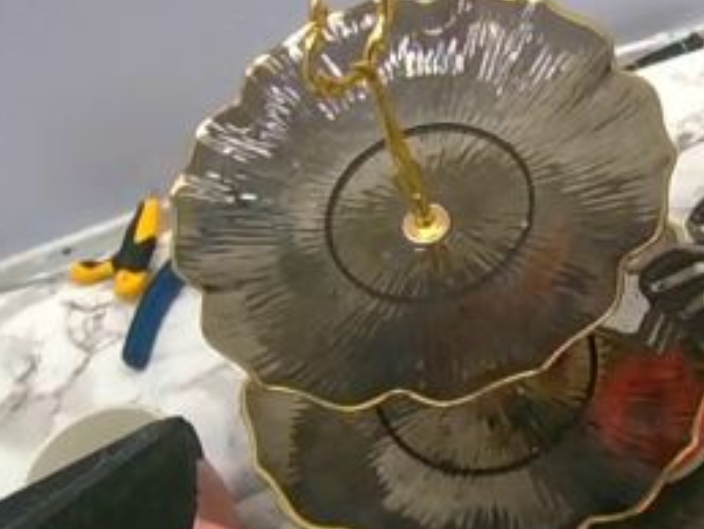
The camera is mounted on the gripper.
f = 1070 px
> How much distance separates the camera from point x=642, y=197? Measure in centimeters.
Approx. 34 cm.
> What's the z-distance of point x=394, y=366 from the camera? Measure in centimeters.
Approx. 34 cm.
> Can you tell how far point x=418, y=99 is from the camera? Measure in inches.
Approx. 16 in.
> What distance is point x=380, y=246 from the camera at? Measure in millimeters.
Approx. 379 mm.
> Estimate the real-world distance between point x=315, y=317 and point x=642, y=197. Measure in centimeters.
Approx. 12 cm.
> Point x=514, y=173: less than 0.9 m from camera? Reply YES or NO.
YES.
